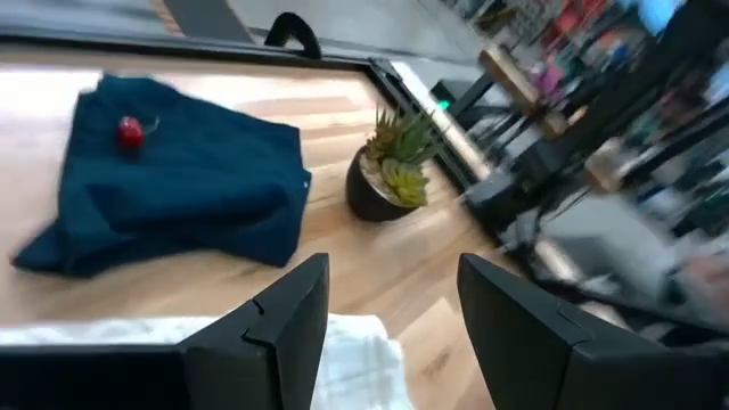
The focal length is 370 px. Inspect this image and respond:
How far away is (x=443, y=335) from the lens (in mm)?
433

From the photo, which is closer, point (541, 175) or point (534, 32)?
point (541, 175)

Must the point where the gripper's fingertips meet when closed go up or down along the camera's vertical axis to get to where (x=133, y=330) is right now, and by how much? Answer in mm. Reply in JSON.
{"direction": "down", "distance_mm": 61}

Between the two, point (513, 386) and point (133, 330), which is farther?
point (133, 330)

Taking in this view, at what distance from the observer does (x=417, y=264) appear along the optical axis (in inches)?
18.90

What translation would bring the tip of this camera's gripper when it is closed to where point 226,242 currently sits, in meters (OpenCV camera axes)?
(-0.134, 0.011, 0.216)

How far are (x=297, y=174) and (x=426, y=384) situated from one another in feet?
0.883

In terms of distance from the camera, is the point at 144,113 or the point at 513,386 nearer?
the point at 513,386

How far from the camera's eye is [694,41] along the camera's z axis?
1.330ft

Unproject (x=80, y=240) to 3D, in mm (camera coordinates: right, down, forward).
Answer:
(-188, 21, 240)

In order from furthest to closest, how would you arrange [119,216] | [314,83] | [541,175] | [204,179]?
[314,83] > [541,175] > [204,179] > [119,216]

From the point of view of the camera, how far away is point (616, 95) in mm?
474

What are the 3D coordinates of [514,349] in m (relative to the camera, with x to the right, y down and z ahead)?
(0.030, 0.029, 0.075)

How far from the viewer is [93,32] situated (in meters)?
0.377

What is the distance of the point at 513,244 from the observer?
607 millimetres

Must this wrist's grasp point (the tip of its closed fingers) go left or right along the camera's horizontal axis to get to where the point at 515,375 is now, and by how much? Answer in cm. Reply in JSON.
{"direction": "right", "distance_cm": 2.0}

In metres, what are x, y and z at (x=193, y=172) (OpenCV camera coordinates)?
(-0.163, -0.034, 0.345)

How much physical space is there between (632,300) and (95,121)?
69.2 centimetres

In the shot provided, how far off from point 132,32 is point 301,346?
1.555ft

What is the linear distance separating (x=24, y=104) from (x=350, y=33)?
301.0 centimetres

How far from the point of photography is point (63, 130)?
0.314m

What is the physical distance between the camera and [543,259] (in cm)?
65.6

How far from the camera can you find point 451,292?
488mm

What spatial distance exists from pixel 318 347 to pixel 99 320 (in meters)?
0.238

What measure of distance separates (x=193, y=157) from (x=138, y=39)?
0.168 metres

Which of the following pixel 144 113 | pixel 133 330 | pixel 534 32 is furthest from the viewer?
pixel 534 32

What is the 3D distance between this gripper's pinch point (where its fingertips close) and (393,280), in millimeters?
336
